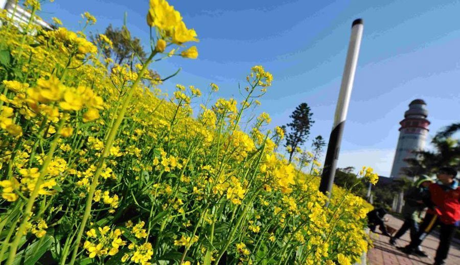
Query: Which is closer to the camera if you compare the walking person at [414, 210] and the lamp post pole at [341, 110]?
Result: The lamp post pole
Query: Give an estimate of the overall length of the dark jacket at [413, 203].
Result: 2 feet
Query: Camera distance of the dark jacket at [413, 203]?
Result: 16 feet
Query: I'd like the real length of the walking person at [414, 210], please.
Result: 5 feet
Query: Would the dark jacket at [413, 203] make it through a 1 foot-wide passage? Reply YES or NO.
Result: NO
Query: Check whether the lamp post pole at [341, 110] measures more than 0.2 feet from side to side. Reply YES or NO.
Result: YES
